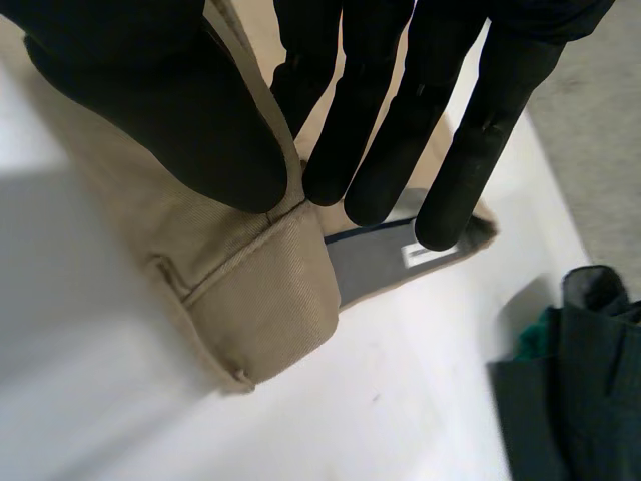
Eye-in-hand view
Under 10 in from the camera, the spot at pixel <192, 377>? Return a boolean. true
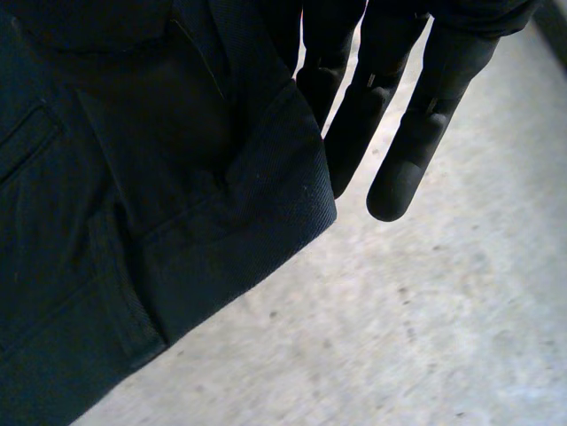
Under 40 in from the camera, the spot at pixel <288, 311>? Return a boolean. true
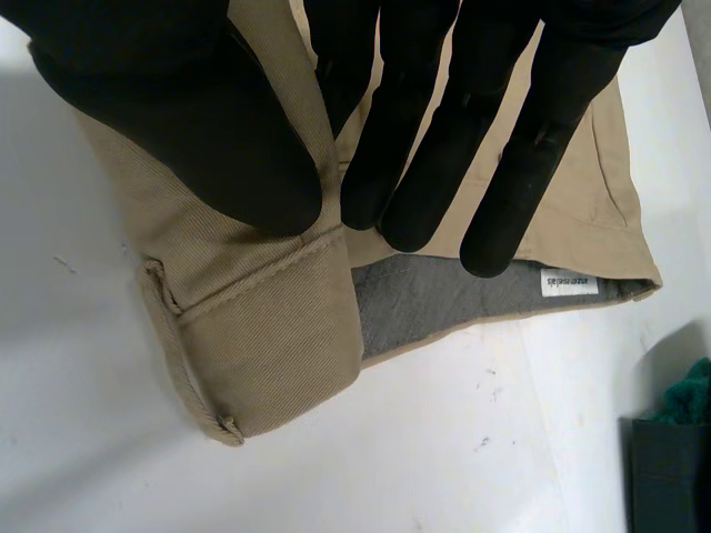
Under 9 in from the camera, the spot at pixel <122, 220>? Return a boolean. true
